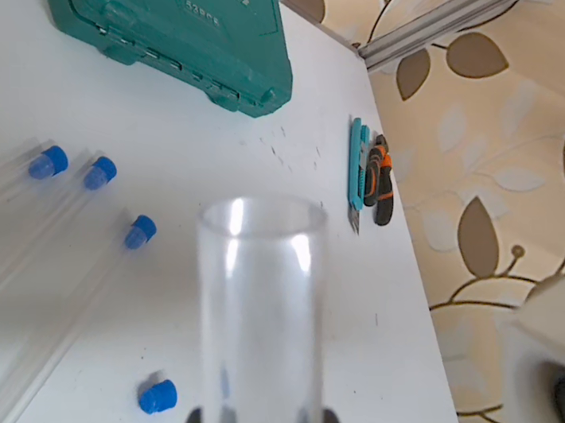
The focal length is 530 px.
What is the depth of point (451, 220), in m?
0.825
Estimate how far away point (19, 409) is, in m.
0.276
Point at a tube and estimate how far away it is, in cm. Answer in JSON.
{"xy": [267, 420], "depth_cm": 8.1}
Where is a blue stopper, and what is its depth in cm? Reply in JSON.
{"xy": [156, 400], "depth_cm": 33.4}
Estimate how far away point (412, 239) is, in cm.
85.6
